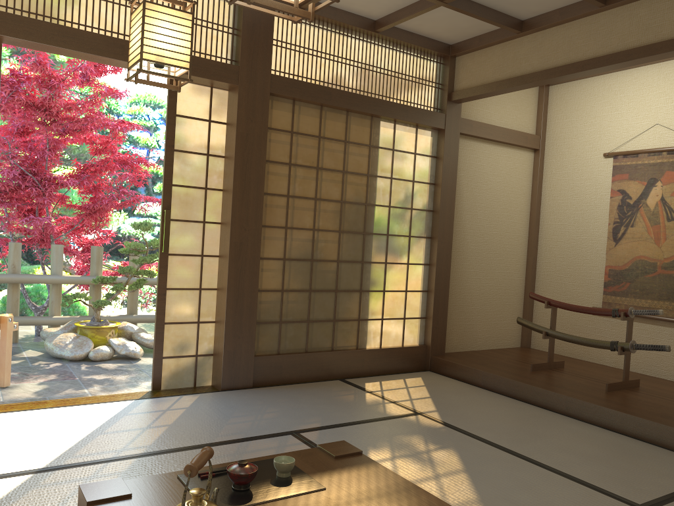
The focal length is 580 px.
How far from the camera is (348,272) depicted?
16.3 ft

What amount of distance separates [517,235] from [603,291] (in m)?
1.01

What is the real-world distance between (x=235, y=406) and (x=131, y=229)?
692 cm

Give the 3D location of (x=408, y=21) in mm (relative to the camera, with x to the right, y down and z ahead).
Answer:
(592, -1916, 4835)

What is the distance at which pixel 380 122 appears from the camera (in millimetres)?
5057

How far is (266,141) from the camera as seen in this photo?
172 inches

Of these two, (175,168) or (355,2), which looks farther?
(355,2)

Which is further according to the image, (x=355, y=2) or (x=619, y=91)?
(x=619, y=91)

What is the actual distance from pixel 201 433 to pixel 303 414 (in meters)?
0.75

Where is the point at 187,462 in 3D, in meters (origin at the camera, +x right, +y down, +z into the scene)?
(-0.75, 1.05, 2.91)

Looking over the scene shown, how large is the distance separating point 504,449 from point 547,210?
3.34 meters

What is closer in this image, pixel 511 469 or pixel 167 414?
pixel 511 469

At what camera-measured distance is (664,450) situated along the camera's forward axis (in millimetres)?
3545

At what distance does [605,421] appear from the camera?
397cm

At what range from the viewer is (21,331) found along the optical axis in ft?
23.4

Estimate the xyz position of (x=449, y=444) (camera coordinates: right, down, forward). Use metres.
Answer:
(0.66, 1.12, 3.42)

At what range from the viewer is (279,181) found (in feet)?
14.9

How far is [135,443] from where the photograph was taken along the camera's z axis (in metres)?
3.12

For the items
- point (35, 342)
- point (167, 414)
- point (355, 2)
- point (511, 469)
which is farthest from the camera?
point (35, 342)

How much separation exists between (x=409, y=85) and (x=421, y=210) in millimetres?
1123

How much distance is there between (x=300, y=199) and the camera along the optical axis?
4.66 m

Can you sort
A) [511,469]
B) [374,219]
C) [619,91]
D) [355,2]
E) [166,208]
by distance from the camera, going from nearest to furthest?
[511,469] → [166,208] → [355,2] → [374,219] → [619,91]

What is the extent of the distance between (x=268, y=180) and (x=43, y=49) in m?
1.71
